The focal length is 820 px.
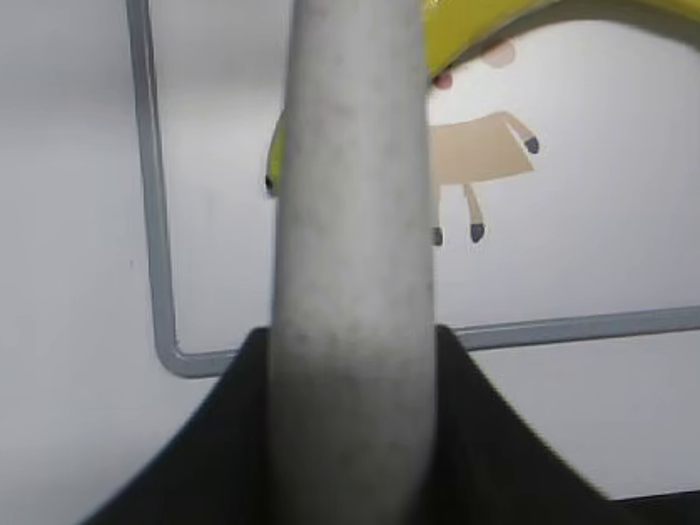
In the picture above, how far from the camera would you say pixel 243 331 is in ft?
0.979

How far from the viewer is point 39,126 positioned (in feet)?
0.984

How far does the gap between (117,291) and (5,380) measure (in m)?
0.050

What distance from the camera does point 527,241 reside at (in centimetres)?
29.9

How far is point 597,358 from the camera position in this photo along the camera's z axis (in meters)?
0.305

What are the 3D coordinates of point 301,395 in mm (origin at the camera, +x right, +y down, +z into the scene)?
(-5, 14, 85)

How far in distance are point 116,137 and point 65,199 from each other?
2.9 cm

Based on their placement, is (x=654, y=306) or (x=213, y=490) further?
(x=654, y=306)

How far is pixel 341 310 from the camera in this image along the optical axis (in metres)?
0.081

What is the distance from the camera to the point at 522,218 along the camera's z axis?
0.981ft

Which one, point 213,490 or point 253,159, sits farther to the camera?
point 253,159

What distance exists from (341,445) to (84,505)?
0.248 m

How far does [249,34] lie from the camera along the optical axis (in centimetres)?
29.6

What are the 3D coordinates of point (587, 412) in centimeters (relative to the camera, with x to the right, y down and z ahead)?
(8.8, 5.5, 30.6)

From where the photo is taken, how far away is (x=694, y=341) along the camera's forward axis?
0.305 meters

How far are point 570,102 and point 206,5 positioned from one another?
0.453 feet

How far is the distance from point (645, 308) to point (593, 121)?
7.1cm

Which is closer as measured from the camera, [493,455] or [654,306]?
[493,455]

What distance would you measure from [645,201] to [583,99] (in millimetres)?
44

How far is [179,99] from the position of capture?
297mm

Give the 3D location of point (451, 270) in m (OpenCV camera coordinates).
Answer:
(0.037, 0.003, 0.299)
